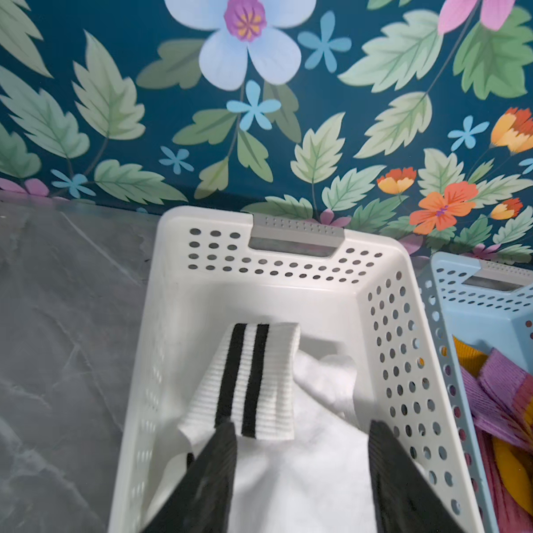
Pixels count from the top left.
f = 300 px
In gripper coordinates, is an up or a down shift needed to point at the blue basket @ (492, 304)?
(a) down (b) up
a
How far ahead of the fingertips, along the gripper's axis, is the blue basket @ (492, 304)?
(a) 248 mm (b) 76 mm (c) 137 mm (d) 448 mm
a
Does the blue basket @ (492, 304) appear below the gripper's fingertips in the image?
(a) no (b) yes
a
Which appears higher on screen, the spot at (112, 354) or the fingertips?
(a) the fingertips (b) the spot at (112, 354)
b
